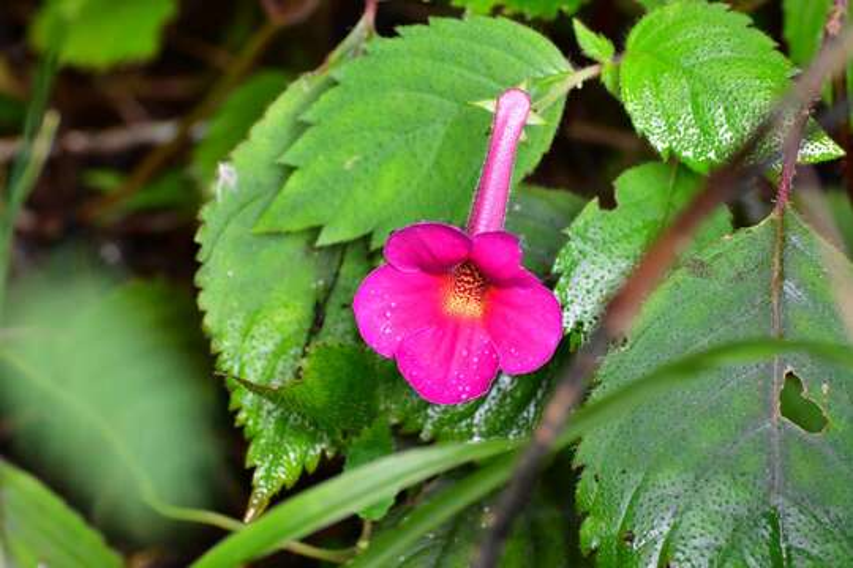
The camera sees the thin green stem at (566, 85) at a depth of 11.8 in.
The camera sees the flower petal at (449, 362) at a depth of 10.9 in.
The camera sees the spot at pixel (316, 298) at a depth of 12.3 in.
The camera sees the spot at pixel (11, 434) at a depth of 15.6 in.
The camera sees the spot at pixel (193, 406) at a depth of 14.8 in.
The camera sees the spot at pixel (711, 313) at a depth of 11.1 in.
